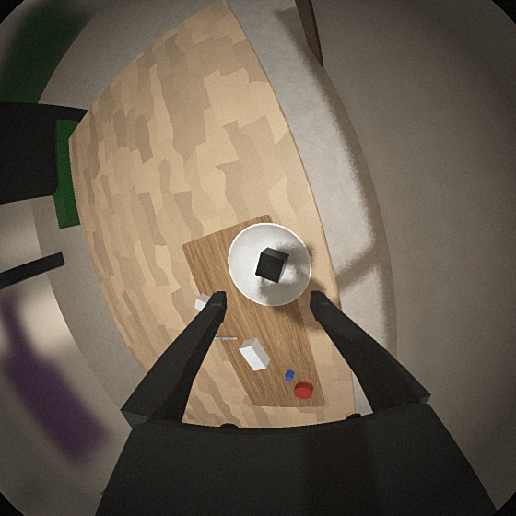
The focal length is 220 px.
### Could you tell me the side and height adjustment to line the gripper up with the block at (254, 354), in m? Leave out the unit. Use signs: + is right and down.
(-0.014, 0.306)

### Can you tell me the distance from the gripper's fingers to the bowl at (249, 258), in m? Leave out the unit.
0.334

### Gripper-to-spot at pixel (433, 176) alignment offset, please. Report lengths in m. Leave out the unit. Use signs: + is right and down.
(0.340, -0.152)

### Give me the fingertip distance to the cube at (272, 264). Report lengths in m. Leave out the unit.
0.271

### How far is the spot at pixel (232, 231) from the fingertips, broken down into sideways, up-down and forward-back, in m? Leave out the unit. Count right and down and forward as positive.
(-0.064, -0.006, 0.354)

